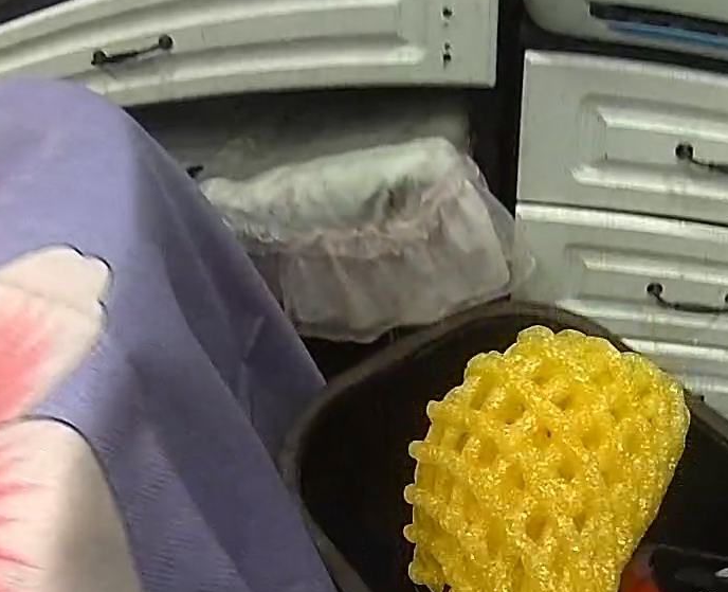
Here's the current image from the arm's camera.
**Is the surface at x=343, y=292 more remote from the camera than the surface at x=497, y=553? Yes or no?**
yes

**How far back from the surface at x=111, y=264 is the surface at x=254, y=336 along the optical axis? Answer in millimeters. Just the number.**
212

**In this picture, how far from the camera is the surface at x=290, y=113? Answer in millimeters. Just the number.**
870

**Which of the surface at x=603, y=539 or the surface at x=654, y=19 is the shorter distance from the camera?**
surface at x=603, y=539

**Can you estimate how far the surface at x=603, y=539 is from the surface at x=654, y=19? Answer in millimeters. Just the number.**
560

